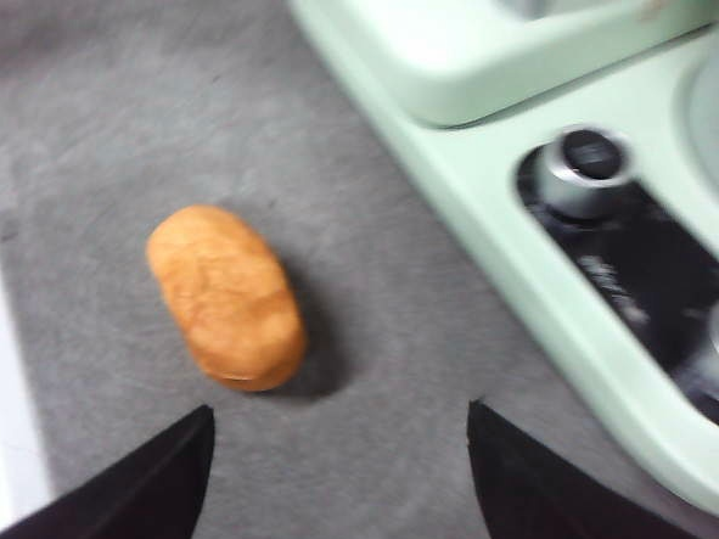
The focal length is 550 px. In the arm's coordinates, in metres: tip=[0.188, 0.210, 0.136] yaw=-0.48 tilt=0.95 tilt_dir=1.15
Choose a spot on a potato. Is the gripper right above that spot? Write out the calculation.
Potato: pixel (228, 297)
Spot straight below the gripper: (360, 523)
Offset right in the image ~ -0.051 m
Offset up in the image ~ 0.076 m
Image right, in the arm's axes = (cos(yaw), sin(yaw)) = (cos(-0.48), sin(-0.48)) = (0.887, -0.462)
Image up, in the arm's axes = (-sin(yaw), cos(yaw)) = (0.462, 0.887)
Move = offset right * image right + offset up * image up = -0.051 * (0.887, -0.462) + 0.076 * (0.462, 0.887) = (-0.010, 0.091) m
Target = tip + move = (0.188, 0.210) + (-0.010, 0.091) = (0.178, 0.301) m
Length of the move = sqrt((-0.010)**2 + 0.091**2) = 0.092 m
Lined up (within 0.02 m)? 0.092 >= 0.02, so no
